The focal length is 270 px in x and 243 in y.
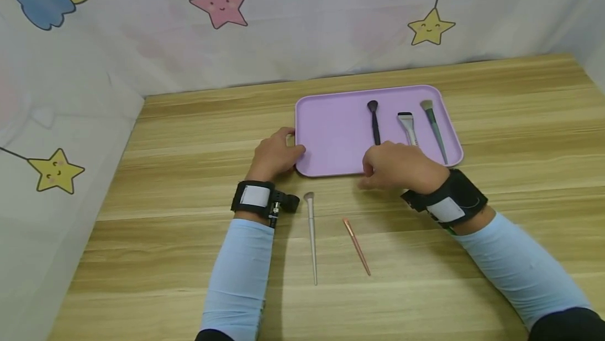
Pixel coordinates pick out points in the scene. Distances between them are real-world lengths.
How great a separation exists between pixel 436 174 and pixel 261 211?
0.250 meters

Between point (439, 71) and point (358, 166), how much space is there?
324 millimetres

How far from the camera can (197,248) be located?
47.1cm

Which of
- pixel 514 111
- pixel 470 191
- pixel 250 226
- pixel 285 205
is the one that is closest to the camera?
pixel 470 191

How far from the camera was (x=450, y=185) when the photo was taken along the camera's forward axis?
1.043 feet

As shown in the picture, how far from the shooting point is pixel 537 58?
580 millimetres

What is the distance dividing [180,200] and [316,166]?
267 mm

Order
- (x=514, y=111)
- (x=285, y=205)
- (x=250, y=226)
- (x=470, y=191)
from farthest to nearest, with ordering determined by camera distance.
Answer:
(x=514, y=111) > (x=285, y=205) > (x=250, y=226) > (x=470, y=191)

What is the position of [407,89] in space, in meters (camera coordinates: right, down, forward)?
(0.225, -0.191, 0.563)

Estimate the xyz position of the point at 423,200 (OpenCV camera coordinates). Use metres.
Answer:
(0.151, 0.042, 0.335)

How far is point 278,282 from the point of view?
42.9 cm

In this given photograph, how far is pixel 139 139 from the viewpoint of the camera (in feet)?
2.042

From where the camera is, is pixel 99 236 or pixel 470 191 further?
pixel 99 236

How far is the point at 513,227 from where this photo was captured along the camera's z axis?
30.8 centimetres

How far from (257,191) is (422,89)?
42.1cm

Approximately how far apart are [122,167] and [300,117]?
0.393 meters

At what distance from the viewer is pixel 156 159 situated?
0.583 metres

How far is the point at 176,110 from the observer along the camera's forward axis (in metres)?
0.651

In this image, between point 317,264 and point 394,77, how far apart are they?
0.466 metres

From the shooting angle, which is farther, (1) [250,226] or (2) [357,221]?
(2) [357,221]

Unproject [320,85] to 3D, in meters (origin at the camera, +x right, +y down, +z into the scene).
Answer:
(0.042, -0.223, 0.627)

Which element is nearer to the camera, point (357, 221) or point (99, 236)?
point (357, 221)

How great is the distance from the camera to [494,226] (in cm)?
31.2
